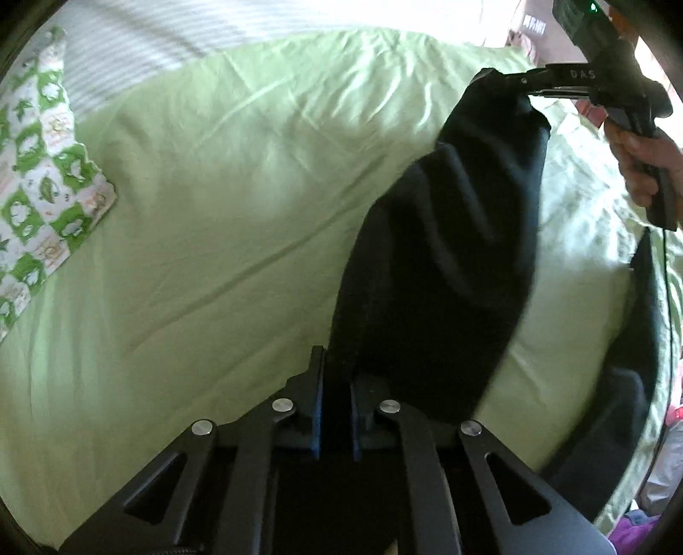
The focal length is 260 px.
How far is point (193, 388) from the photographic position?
125 mm

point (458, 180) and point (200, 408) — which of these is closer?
point (200, 408)

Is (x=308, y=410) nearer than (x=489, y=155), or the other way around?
(x=308, y=410)

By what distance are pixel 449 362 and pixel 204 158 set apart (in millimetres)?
231

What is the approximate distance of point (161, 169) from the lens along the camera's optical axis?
169mm

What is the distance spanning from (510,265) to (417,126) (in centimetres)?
15.5

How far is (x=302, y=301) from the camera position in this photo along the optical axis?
0.510 feet

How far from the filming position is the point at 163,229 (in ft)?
0.521

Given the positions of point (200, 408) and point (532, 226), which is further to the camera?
point (532, 226)

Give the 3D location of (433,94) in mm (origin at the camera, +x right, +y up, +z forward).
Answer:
(114, 222, 229)

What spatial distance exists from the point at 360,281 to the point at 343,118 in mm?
166

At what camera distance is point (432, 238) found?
149 millimetres

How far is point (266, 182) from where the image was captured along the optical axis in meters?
0.184

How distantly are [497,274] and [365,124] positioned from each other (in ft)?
0.558

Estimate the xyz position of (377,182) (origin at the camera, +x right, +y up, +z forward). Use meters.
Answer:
(0.032, 0.078, 0.185)

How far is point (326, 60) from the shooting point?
0.223 m

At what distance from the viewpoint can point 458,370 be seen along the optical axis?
0.130 m

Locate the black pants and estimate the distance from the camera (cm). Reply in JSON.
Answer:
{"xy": [439, 256], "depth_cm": 14.5}

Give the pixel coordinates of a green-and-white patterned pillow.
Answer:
(46, 170)

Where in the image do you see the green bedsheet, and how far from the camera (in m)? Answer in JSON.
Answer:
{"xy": [213, 256], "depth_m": 0.158}
